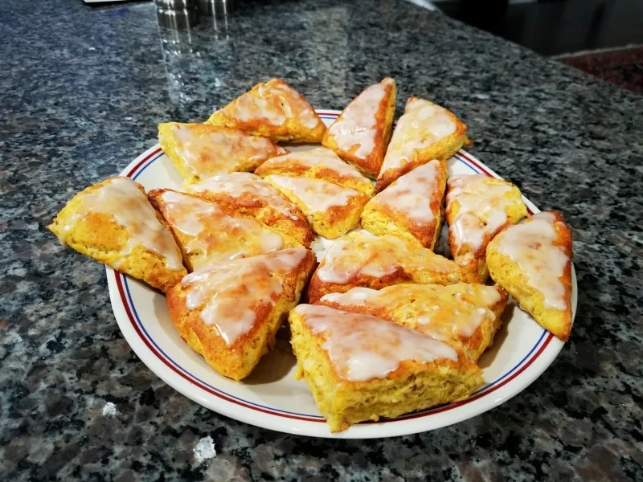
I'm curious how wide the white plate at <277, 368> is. 227 millimeters
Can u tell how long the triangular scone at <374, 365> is 96 millimeters
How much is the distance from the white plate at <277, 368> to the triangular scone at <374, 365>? 68 millimeters
